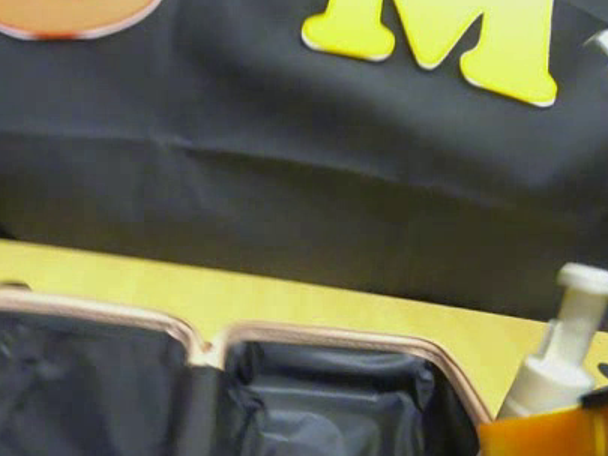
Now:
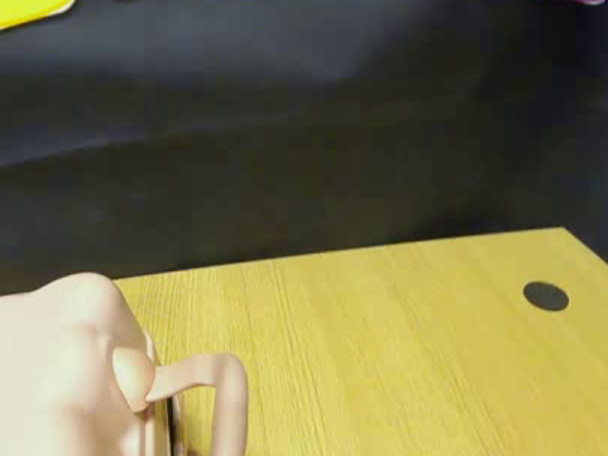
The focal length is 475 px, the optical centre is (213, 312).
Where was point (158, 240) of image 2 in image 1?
[361, 262]
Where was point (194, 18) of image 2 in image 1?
[460, 105]
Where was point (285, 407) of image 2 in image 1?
hidden
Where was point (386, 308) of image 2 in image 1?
[516, 356]
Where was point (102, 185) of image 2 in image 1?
[344, 204]
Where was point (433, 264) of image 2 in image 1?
[540, 335]
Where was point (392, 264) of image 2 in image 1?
[514, 328]
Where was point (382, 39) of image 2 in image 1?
[565, 166]
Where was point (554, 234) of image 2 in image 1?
out of view
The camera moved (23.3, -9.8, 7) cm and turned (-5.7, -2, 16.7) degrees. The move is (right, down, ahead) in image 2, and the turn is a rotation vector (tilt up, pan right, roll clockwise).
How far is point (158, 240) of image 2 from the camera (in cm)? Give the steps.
Same point in image 1: (361, 262)
Lens distortion: too large to triangulate
Depth by eye ≈ 50.2 cm
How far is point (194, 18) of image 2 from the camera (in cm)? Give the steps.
Same point in image 1: (460, 105)
Lens distortion: too large to triangulate
Depth by eye ≈ 35.3 cm
